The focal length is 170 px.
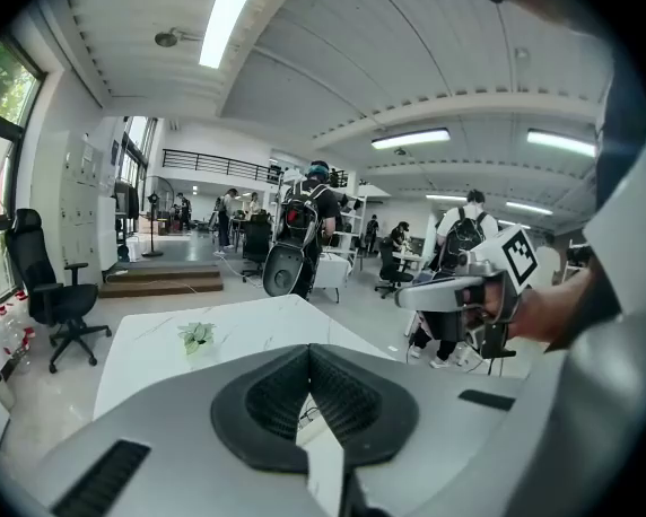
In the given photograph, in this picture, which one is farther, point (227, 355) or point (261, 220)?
point (261, 220)

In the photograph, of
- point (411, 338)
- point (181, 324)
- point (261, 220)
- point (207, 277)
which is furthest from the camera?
point (261, 220)

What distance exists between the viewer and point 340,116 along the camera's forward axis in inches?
92.83

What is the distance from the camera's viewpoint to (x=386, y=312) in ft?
8.14

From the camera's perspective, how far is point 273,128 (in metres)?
2.69

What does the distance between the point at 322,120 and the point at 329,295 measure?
3.04 meters

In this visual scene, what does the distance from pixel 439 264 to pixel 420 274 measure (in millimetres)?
491

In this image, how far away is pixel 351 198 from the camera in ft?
12.37

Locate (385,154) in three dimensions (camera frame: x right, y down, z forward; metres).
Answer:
(1.461, -2.381, 3.478)

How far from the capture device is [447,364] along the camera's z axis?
52.68 inches

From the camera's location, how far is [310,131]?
2.92 m

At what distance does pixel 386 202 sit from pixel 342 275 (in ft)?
13.01

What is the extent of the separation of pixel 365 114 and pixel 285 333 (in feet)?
9.96

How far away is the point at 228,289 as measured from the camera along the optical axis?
2268 mm

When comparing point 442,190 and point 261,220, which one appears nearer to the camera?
point 261,220

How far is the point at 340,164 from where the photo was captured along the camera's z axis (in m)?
4.01

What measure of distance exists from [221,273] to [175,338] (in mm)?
2830

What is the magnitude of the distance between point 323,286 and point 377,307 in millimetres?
997

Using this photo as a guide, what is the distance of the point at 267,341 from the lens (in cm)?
44.0

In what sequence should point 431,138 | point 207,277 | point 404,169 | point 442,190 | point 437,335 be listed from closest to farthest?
point 437,335 < point 431,138 < point 207,277 < point 404,169 < point 442,190

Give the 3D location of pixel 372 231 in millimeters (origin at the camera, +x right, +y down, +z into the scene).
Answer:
(1495, -808, 5085)

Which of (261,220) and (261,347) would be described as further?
(261,220)

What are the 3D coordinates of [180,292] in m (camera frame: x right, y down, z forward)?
(-1.900, 0.457, 1.801)
